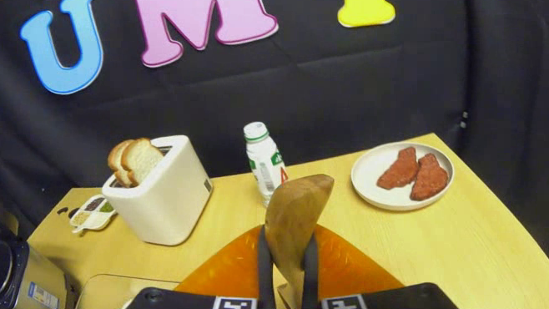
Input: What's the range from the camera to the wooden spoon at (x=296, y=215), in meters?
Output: 0.12 m
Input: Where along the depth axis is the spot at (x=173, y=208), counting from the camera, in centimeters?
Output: 46 cm
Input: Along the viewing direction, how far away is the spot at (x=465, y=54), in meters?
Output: 0.61 m
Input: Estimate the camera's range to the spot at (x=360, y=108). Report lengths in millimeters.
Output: 686 mm
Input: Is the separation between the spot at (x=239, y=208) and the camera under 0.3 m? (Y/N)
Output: N
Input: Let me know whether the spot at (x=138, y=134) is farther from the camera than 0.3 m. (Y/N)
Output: Y
